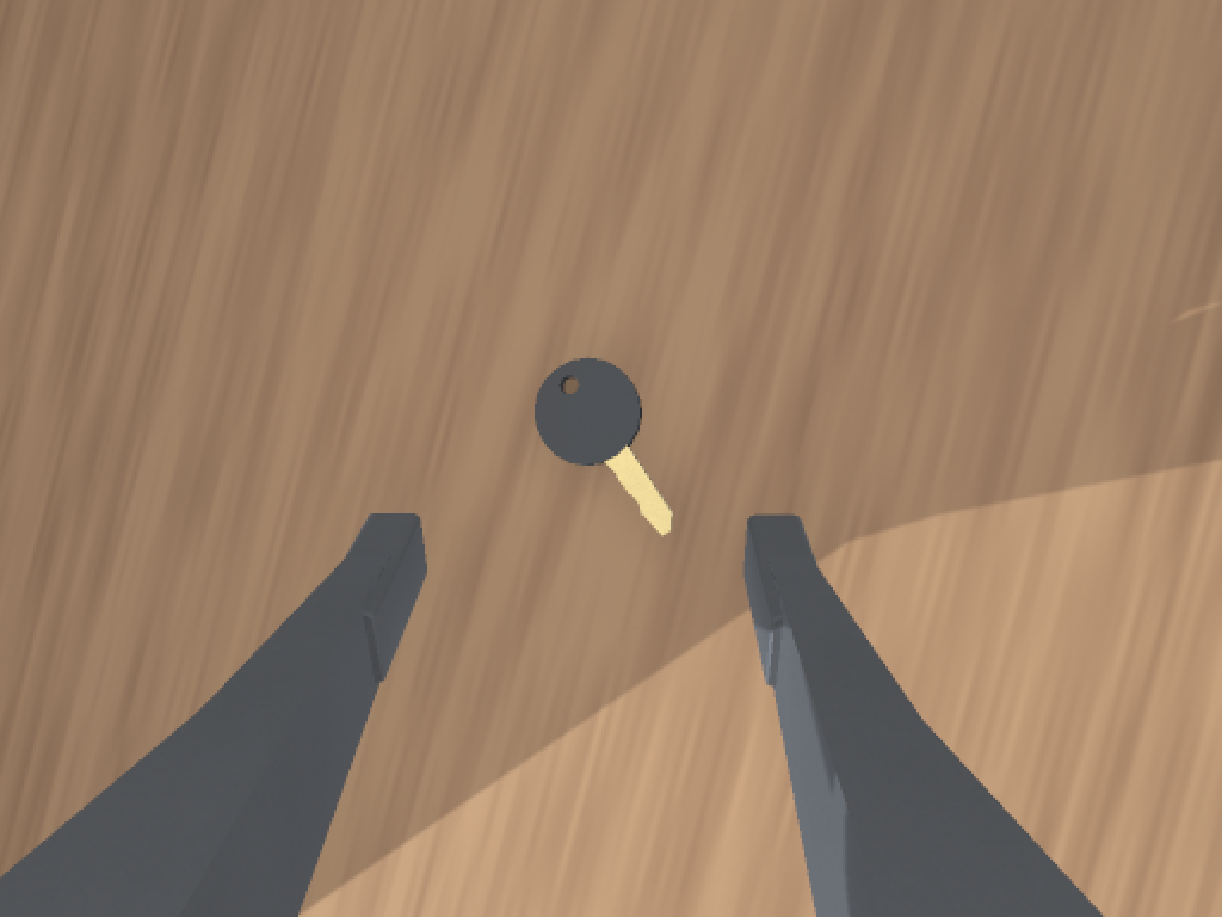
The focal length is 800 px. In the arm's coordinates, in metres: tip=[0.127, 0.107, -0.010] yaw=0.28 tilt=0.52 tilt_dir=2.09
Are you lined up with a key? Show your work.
Key: at (600, 428)
Spot straight below the gripper: (597, 540)
Offset right in the picture ≈ 0.002 m
Offset up in the picture ≈ 0.024 m
Picture right, in the arm's axes = (cos(yaw), sin(yaw)) = (cos(0.28), sin(0.28)) = (0.961, 0.276)
Picture up, in the arm's axes = (-sin(yaw), cos(yaw)) = (-0.276, 0.961)
Move = offset right × picture right + offset up × picture up = 0.002 × (0.961, 0.276) + 0.024 × (-0.276, 0.961) = (-0.005, 0.024) m
Target = tip + move = (0.127, 0.107) + (-0.005, 0.024) = (0.122, 0.131) m
Distance to move = √((-0.005)² + 0.024²) = 0.025 m
Lined up (within 0.02 m)? 0.025 ≥ 0.02, so no
